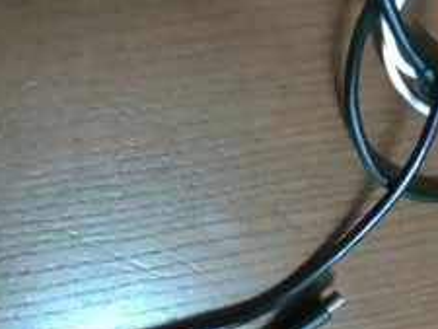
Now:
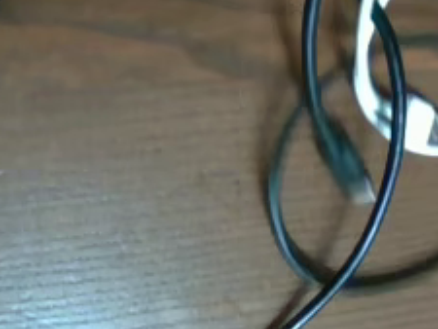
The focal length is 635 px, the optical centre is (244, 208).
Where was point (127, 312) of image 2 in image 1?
[173, 227]
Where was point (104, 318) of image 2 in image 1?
[149, 234]
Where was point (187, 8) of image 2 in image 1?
out of view
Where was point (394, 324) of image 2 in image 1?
out of view
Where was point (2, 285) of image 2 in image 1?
[43, 203]
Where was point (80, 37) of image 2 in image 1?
out of view
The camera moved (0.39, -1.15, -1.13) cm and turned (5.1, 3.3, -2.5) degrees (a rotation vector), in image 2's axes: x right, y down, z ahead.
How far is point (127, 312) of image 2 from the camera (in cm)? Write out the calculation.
Same point in image 1: (173, 227)
Lens distortion: small
Without the rotation = (173, 227) rotated by (-5.1, -3.3, 2.5) degrees = (133, 280)
Shift in y = 280 - 312 = -32 px
Pixels from centre = 280 - 208 = 72 px
Depth = (focal length * move down - pixels from centre * move ahead) / shift = (635 * (-1.15) - 72 * (-1.13)) / (-32) = (-730.25 - (-81.36)) / (-32) = -648.89 / (-32) = 20.3 cm
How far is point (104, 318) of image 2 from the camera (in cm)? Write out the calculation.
Same point in image 1: (149, 234)
Lens distortion: small
Without the rotation = (149, 234) rotated by (-5.1, -3.3, 2.5) degrees = (108, 286)
Shift in y = 286 - 318 = -32 px
Pixels from centre = 286 - 208 = 78 px
Depth = (focal length * move down - pixels from centre * move ahead) / shift = (635 * (-1.15) - 78 * (-1.13)) / (-32) = (-730.25 - (-88.14)) / (-32) = -642.11 / (-32) = 20.1 cm
